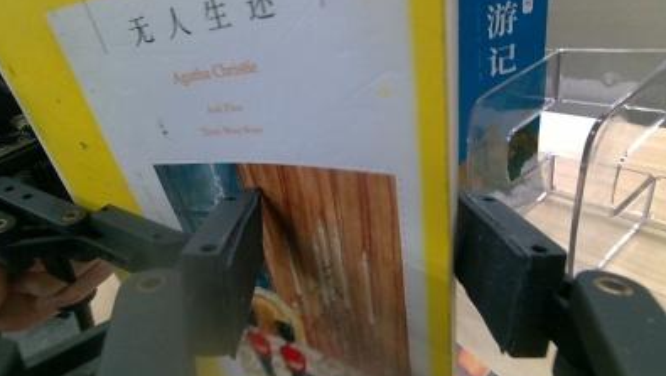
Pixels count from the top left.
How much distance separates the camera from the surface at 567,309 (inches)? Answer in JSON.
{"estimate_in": 2.6}
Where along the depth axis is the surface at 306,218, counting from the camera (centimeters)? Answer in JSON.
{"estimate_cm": 9.1}
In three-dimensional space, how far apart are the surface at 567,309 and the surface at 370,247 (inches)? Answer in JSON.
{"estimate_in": 1.6}
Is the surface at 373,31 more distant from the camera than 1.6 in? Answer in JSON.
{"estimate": true}
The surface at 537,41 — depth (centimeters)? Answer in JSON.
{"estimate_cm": 31.4}
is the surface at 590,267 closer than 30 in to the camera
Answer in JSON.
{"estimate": true}
